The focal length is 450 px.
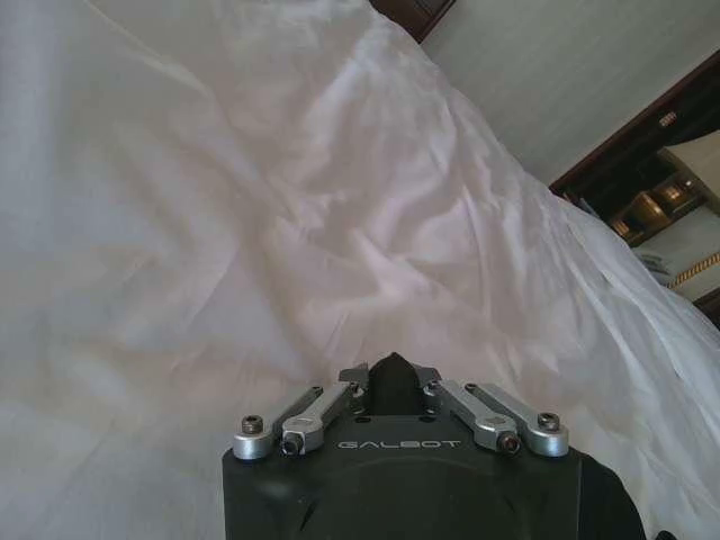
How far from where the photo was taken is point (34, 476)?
0.114 meters

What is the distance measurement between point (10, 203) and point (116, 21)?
146 mm

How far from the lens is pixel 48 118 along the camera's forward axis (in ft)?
0.552

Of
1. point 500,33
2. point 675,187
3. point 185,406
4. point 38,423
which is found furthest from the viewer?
point 500,33

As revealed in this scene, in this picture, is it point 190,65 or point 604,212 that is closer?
point 190,65

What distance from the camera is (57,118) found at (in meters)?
0.172

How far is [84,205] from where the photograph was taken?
0.545ft

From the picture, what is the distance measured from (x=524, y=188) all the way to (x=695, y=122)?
109.89 inches

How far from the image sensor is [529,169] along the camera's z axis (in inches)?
136.71

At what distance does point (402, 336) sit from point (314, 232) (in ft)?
0.285

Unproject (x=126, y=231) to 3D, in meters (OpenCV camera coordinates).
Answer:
(-0.094, -0.018, 0.176)

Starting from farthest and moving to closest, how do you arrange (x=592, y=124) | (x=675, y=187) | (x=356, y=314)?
(x=592, y=124), (x=675, y=187), (x=356, y=314)

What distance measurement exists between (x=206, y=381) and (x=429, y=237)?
0.281 m

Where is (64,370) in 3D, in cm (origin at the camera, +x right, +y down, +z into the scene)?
(-9.1, 2.9, 13.4)

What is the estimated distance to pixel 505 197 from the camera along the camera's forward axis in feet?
2.503

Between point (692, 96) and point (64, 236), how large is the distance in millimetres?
3816

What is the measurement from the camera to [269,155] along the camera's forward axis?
309 mm

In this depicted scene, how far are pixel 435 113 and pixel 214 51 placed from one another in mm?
507

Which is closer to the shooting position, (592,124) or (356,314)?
(356,314)

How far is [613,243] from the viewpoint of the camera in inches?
49.57

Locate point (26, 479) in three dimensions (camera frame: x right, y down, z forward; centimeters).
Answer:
(-8.6, 5.2, 11.2)

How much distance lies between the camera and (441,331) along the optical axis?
28.8 cm

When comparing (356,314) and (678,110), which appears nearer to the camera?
(356,314)
